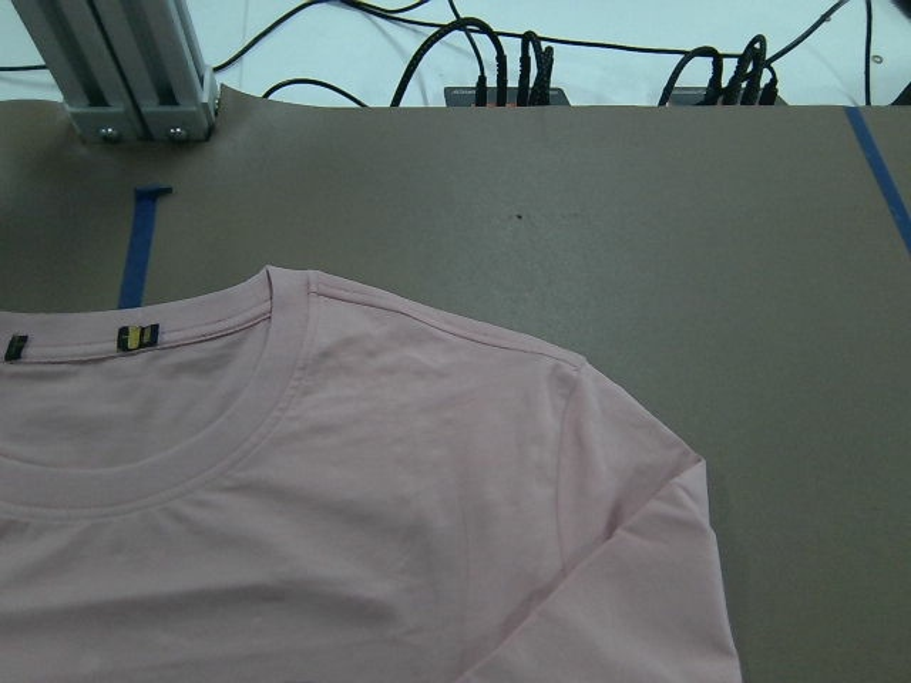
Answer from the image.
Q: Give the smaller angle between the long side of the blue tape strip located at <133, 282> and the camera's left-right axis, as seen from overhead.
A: 87 degrees.
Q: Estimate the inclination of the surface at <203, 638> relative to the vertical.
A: 90 degrees.
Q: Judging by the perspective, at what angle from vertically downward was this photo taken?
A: 28 degrees.
